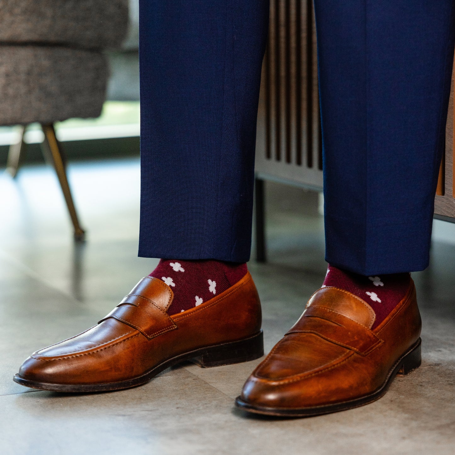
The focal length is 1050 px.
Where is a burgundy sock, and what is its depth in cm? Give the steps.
Position in the image: (197, 280)
Opposite edges: (150, 276), (246, 272)
Size in the image = √((246 − 150)² + (276 − 272)²) = 96 px
Real size ≈ 10.2 cm
Distance from the camera = focal length × real size ÷ size in the image = 1050 × 10.2 ÷ 96 = 111.6 cm
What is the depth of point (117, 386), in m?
1.058
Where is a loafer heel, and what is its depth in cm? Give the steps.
Position in the image: (231, 352)
Opposite edges: (191, 361), (263, 344)
Size in the image = √((263 − 191)² + (361 − 344)²) = 74 px
Real size ≈ 8.0 cm
Distance from the camera = focal length × real size ÷ size in the image = 1050 × 8.0 ÷ 74 = 113.5 cm
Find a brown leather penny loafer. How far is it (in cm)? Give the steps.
Position in the image: (150, 340)
Opposite edges: (14, 378), (259, 311)
Size in the image = √((259 − 14)² + (378 − 311)²) = 254 px
Real size ≈ 26.3 cm
Distance from the camera = focal length × real size ÷ size in the image = 1050 × 26.3 ÷ 254 = 108.7 cm
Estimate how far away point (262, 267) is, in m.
1.637
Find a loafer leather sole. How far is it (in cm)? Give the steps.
Position in the image: (195, 357)
Opposite edges: (14, 381), (262, 346)
Size in the image = √((262 − 14)² + (381 − 346)²) = 250 px
Real size ≈ 26.9 cm
Distance from the camera = focal length × real size ÷ size in the image = 1050 × 26.9 ÷ 250 = 113.0 cm
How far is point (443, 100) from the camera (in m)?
1.020
